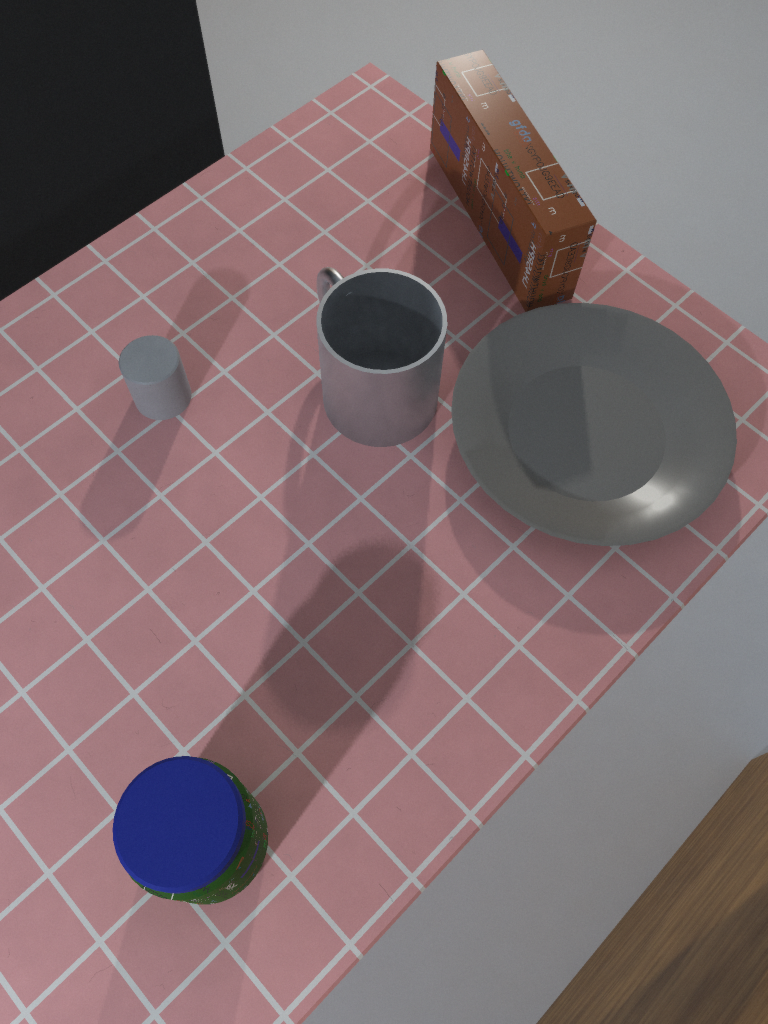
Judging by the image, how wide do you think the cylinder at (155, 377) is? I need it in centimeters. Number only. 4.0
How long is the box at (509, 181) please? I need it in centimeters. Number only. 20.6
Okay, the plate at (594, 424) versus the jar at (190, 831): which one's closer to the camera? jar
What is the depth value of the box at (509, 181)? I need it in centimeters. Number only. 62.9
